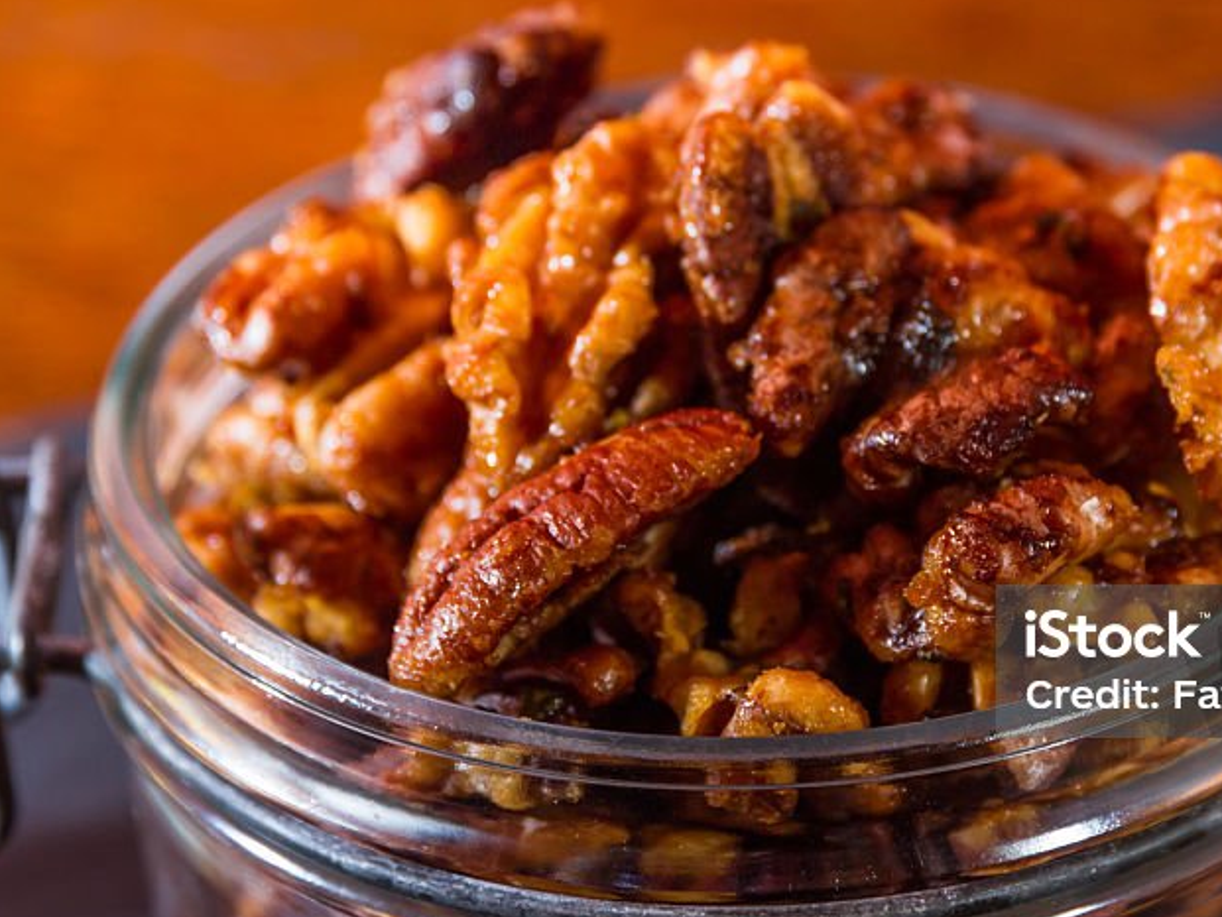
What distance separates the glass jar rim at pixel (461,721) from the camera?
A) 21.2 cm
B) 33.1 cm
A
